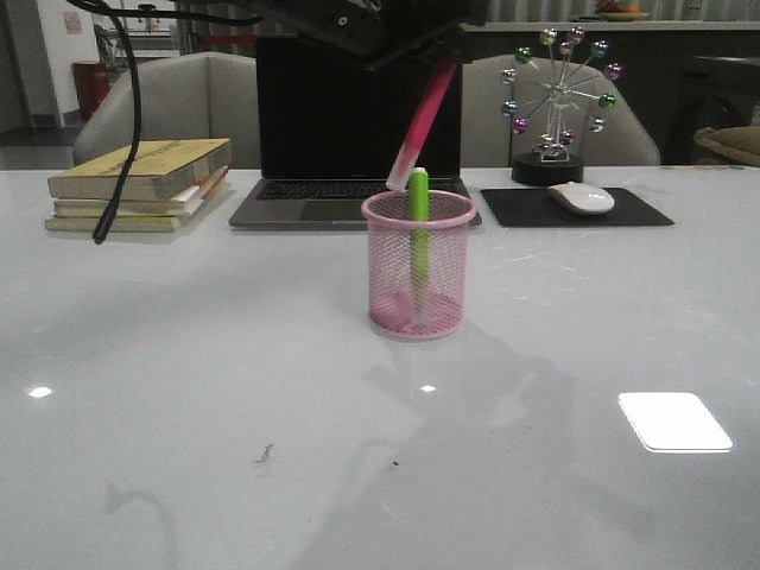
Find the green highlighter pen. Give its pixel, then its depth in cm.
(418, 181), 48.3 cm
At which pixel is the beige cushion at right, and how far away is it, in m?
(742, 143), 1.562 m
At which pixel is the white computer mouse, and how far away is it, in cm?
(587, 198), 73.1 cm
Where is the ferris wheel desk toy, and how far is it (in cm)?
(537, 103), 112.3 cm
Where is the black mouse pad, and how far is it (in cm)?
(563, 204), 73.8 cm
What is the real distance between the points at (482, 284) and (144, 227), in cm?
40.7
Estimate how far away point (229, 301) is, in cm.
53.4
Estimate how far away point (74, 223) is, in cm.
69.5
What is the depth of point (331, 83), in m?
0.85
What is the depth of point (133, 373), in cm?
42.7
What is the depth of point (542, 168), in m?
0.86
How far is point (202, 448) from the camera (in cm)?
35.2
